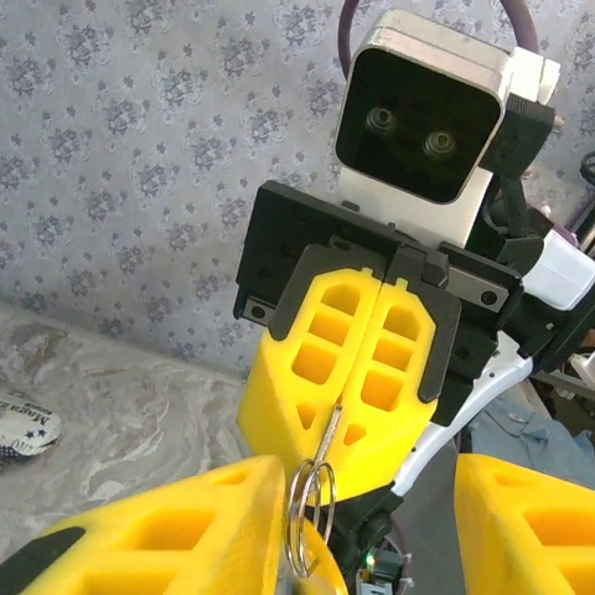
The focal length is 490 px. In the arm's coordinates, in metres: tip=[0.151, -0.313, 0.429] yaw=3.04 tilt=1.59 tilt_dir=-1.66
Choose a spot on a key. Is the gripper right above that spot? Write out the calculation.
Key: pixel (334, 427)
Where the gripper would land: below the picture
Gap right in the picture ≈ -0.006 m
Gap up in the picture ≈ 0.025 m
Picture right, in the arm's axes = (cos(yaw), sin(yaw)) = (cos(3.04), sin(3.04)) = (-0.995, 0.101)
Picture up, in the arm's axes = (-sin(yaw), cos(yaw)) = (-0.101, -0.995)
Move = gap right × picture right + gap up × picture up = -0.006 × (-0.995, 0.101) + 0.025 × (-0.101, -0.995) = (0.003, -0.025) m
Goal = tip + move = (0.151, -0.313) + (0.003, -0.025) = (0.154, -0.338) m
Length of the move = √(0.003² + (-0.025)²) = 0.025 m
Lined up (within 0.02 m)? 0.025 ≥ 0.02, so no
